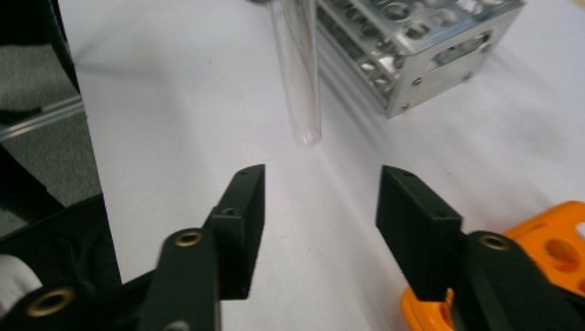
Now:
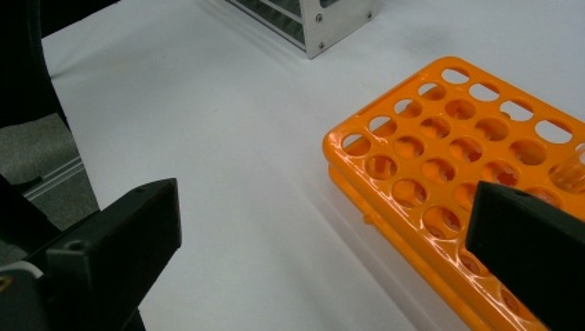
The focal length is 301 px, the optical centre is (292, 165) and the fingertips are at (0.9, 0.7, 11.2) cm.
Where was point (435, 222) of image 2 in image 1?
out of view
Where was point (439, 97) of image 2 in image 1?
[570, 263]
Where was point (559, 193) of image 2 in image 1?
out of view
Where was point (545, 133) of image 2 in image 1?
out of view
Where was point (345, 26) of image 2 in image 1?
[438, 88]
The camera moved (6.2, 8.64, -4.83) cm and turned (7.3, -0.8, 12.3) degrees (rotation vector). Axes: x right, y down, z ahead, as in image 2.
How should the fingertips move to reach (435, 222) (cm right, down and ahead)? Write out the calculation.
Same point in image 1: out of view, so can't triangulate
Depth by eye: about 15.7 cm
Right of the camera = (x - centre x) * depth / focal length = (435 - 292) * 15.7 / 301 = 7.5 cm
Down from the camera = (y - centre y) * depth / focal length = (222 - 165) * 15.7 / 301 = 3.0 cm
From the fingertips = (right, down, depth) - fingertips = (7.5, 3.0, 15.7) - (0.9, 0.7, 11.2) = (6.6, 2.3, 4.5) cm
Between the fingers? no
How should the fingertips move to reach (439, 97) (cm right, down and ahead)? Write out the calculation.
Same point in image 1: (570, 263)
Lens distortion: small
With the camera's turn undone = (570, 263) rotated by (-7.3, 0.8, -12.3) degrees = (608, 242)
Parallax in x = 608 - 439 = 169 px
Pixels from centre = 608 - 292 = 316 px
Depth = (focal length * move right - pixels from centre * move ahead) / parallax = (301 * 6.2 - 316 * (-4.83)) / 169 = (1866.2 - (-1526.28)) / 169 = 3392.48 / 169 = 20.1 cm
Right of the camera = (x - centre x) * depth / focal length = (439 - 292) * 20.1 / 301 = 9.8 cm
Down from the camera = (y - centre y) * depth / focal length = (97 - 165) * 20.1 / 301 = -4.5 cm
From the fingertips = (right, down, depth) - fingertips = (9.8, -4.5, 20.1) - (0.9, 0.7, 11.2) = (8.9, -5.2, 8.9) cm
Between the fingers? no
